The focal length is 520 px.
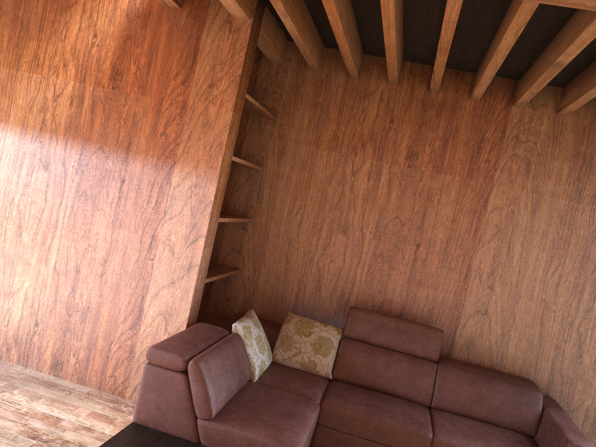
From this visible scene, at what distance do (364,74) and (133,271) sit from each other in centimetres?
203

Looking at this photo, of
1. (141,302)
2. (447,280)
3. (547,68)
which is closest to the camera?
(547,68)

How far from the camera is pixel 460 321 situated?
11.5ft

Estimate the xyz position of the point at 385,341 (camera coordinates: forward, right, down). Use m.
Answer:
(3.35, 0.51, 0.75)

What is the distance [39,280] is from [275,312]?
1.55m

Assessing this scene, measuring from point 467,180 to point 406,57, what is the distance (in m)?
0.92

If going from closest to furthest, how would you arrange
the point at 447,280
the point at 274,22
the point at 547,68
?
1. the point at 547,68
2. the point at 274,22
3. the point at 447,280

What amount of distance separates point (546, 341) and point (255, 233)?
2.11 meters

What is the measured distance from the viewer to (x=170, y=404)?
2.38 meters

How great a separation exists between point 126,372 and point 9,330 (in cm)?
82

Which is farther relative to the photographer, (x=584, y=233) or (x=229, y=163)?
(x=584, y=233)

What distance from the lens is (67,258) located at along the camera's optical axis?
3.11 meters

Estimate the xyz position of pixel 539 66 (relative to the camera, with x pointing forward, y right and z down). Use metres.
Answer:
(2.83, 1.28, -0.88)

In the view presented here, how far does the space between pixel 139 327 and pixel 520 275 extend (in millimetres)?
2448

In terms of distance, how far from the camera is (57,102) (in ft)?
10.2

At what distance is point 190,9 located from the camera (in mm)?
2953

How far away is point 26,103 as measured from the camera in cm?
315

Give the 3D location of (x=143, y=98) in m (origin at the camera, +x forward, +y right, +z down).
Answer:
(3.01, -0.95, -0.75)

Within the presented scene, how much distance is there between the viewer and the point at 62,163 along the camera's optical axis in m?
3.11

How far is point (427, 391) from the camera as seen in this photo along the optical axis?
3.19m

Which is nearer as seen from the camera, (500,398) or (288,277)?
(500,398)

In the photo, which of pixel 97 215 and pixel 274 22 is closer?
pixel 97 215

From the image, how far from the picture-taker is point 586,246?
3354mm
